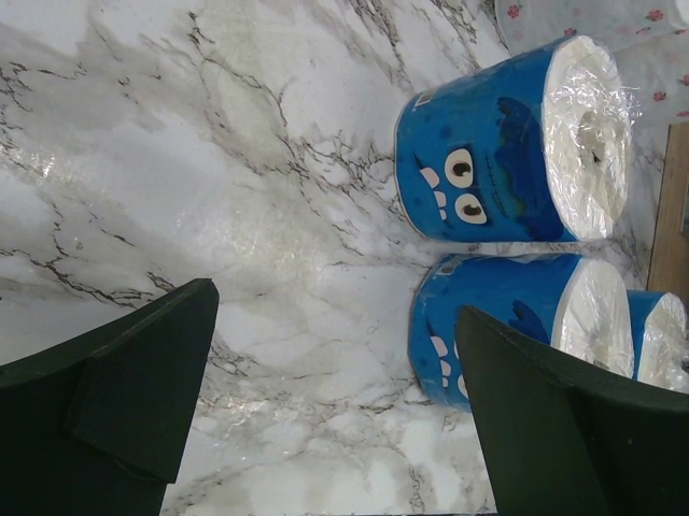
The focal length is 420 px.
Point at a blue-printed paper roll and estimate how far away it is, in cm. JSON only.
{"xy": [512, 153], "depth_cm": 20.8}
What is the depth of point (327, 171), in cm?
24.2
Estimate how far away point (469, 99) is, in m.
0.229
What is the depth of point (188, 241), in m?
0.195
